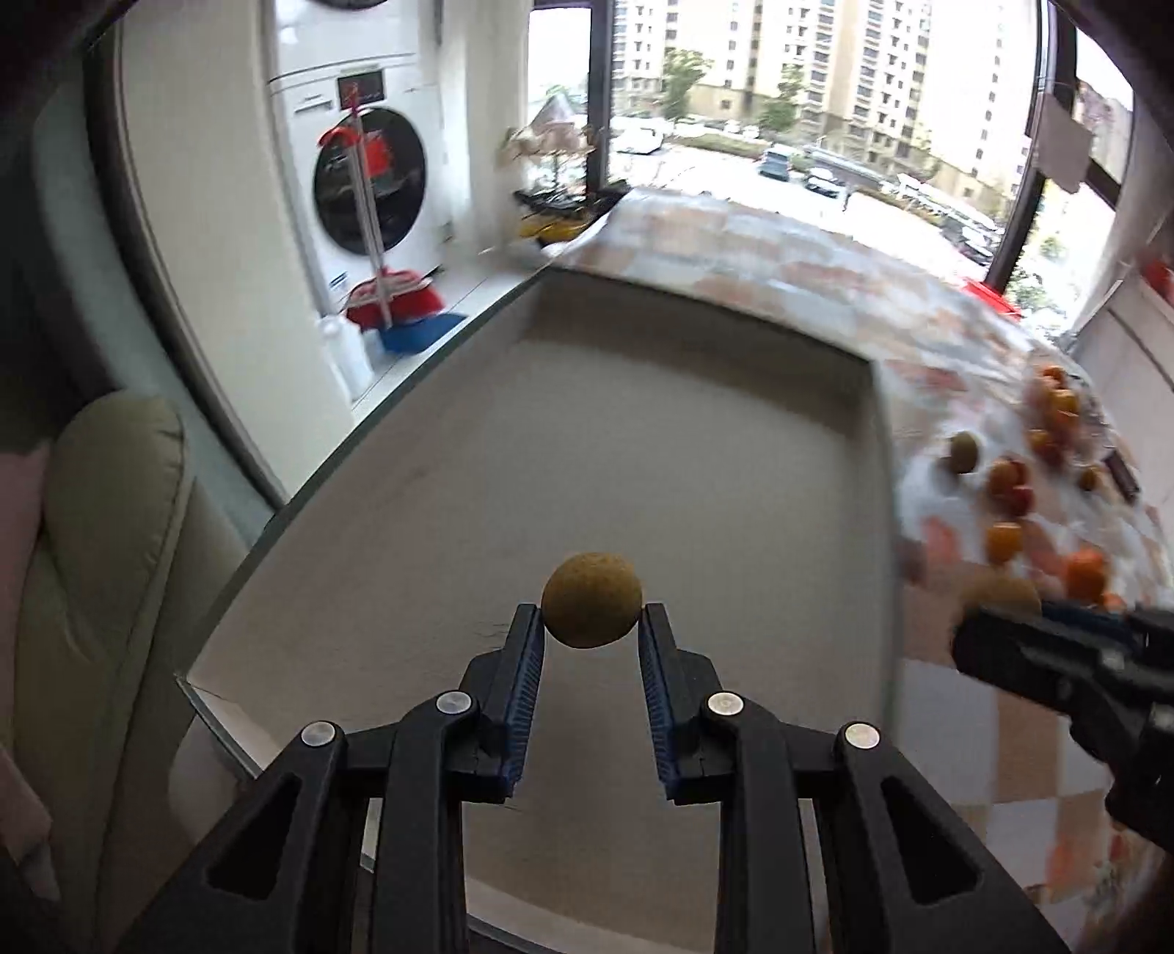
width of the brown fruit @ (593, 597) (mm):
26
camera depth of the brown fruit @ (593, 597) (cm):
11
